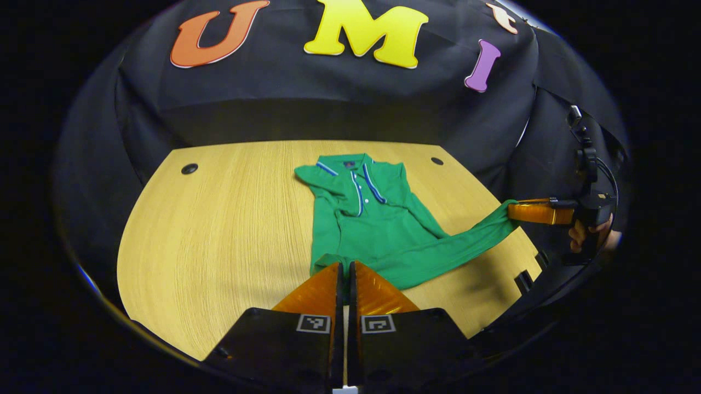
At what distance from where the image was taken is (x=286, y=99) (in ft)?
1.252

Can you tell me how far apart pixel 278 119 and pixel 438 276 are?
0.584 metres

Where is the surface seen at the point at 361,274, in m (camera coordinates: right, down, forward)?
(0.009, 0.062, 0.115)

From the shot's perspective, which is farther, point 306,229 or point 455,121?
point 455,121

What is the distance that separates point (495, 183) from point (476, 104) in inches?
16.70

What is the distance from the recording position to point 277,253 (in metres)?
0.253

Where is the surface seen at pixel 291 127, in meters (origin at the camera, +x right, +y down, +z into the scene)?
(-0.173, -0.245, 0.466)

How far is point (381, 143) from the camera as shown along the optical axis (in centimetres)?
57.9

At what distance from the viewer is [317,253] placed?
26.3cm

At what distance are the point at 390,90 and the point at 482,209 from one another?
492 mm

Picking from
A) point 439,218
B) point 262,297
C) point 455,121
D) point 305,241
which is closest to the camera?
point 262,297

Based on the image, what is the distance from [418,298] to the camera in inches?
9.15

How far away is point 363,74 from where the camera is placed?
36.4 centimetres

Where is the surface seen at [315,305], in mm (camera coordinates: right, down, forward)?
(-18, 66, 79)

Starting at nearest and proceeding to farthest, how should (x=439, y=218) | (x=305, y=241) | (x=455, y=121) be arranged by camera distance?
(x=305, y=241) → (x=439, y=218) → (x=455, y=121)

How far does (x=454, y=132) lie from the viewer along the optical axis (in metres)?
0.523

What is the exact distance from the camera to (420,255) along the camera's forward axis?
27.0cm

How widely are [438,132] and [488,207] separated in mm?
352

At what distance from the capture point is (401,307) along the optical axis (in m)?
0.076

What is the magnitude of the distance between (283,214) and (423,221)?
281mm

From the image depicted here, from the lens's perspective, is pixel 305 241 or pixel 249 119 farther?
pixel 249 119

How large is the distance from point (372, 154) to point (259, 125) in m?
0.356

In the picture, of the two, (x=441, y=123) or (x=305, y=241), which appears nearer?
(x=305, y=241)
